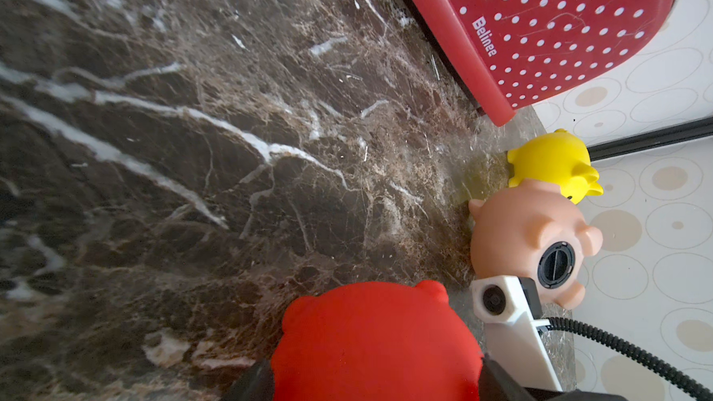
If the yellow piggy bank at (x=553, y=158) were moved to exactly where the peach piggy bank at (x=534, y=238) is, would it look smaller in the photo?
No
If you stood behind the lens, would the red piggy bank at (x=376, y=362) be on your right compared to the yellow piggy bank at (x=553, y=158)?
No
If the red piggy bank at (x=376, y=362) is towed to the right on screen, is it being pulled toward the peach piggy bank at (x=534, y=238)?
Yes
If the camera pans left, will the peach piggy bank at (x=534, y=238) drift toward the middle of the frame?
No
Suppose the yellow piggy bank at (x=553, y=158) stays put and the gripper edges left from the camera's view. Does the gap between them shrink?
No
